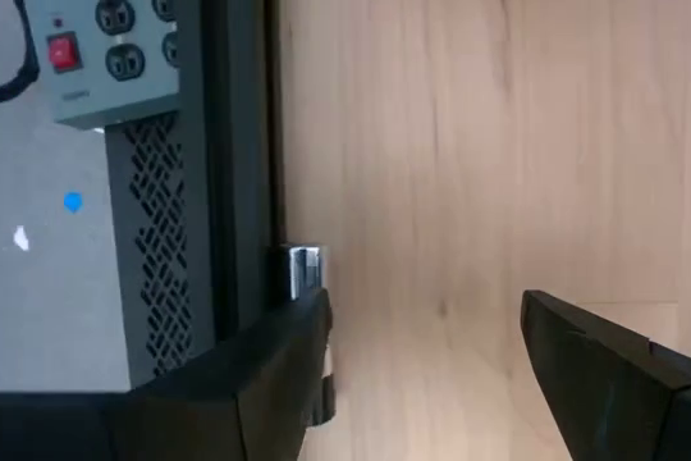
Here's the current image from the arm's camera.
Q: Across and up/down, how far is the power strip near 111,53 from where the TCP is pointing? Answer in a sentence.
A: The horizontal and vertical correction to target the power strip near 111,53 is 0.084 metres to the left and 0.063 metres up.
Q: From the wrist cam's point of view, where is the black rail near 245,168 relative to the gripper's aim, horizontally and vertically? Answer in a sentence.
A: In the plane at right angles to the fingers, the tool must move to align with the black rail near 245,168 by 0.047 metres to the left and 0.036 metres up.
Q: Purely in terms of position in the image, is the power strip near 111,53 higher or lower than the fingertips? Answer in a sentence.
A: The power strip near 111,53 is higher in the image.
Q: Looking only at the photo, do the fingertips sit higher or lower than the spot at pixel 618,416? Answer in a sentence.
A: In the photo, the fingertips appear higher than the spot at pixel 618,416.
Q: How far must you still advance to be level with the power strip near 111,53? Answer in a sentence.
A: Looking down the gripper's axis, the fingertips are behind the power strip near 111,53 by 0.020 metres.
